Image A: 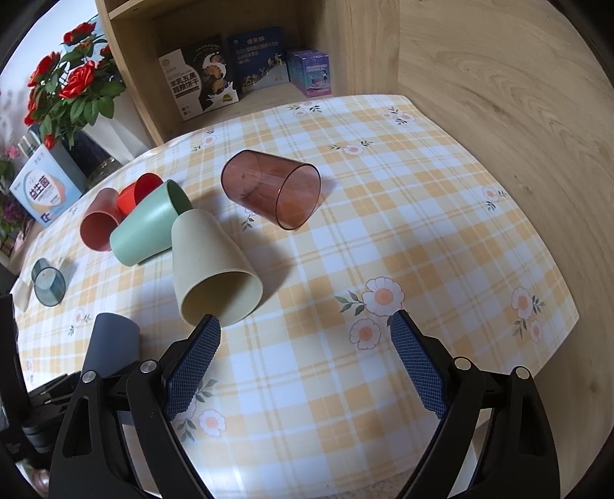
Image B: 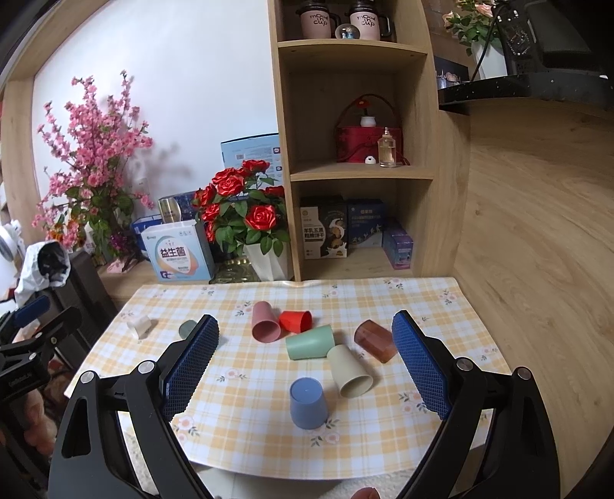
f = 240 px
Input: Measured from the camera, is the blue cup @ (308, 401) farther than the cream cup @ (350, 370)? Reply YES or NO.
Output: NO
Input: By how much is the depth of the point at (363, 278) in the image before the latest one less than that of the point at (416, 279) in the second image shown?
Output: 513 millimeters
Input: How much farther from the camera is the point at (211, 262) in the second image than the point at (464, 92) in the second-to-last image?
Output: 657 millimeters
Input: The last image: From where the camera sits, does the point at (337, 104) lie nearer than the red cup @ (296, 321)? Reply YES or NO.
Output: NO
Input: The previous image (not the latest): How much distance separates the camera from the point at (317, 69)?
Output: 443 millimeters
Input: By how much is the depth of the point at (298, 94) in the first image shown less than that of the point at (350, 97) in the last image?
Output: 247 millimeters
